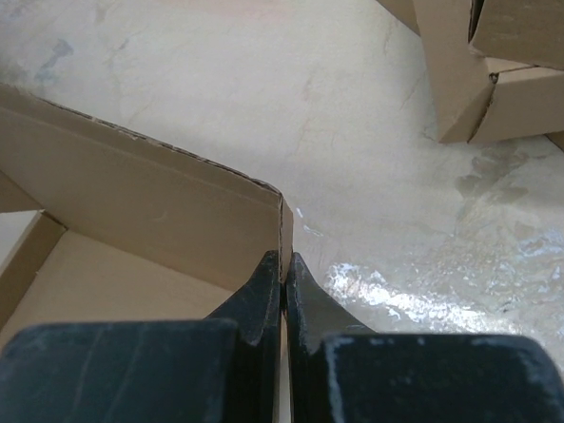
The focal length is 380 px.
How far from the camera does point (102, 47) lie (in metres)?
0.416

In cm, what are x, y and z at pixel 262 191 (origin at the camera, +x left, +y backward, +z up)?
(0.7, -12.9, 0.7)

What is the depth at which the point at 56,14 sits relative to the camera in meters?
0.453

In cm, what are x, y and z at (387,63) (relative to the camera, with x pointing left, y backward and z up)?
(-9.2, -32.6, 13.0)

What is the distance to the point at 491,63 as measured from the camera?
170mm

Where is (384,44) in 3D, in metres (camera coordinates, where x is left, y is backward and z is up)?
(-0.092, -0.332, 0.150)

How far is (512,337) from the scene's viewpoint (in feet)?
0.107

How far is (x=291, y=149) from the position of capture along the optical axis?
1.052ft

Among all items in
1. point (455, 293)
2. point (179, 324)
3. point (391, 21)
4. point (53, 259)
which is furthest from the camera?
point (391, 21)

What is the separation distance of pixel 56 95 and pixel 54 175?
0.263 metres

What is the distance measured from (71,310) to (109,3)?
355 millimetres

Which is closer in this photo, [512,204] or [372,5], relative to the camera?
[512,204]

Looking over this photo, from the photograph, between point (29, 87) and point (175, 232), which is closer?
point (175, 232)

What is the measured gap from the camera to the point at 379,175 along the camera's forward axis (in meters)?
0.295

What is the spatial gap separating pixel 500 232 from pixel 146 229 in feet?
0.784

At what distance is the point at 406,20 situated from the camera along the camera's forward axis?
0.328 metres

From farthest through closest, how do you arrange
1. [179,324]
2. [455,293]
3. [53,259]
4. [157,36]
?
[157,36] > [53,259] > [455,293] > [179,324]

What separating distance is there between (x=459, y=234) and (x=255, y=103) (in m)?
0.207

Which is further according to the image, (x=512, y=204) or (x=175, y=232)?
(x=512, y=204)

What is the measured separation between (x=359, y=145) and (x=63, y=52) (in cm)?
36.0

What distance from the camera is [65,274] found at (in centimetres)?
29.6

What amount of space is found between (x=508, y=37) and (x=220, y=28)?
299 mm

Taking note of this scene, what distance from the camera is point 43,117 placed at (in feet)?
0.490
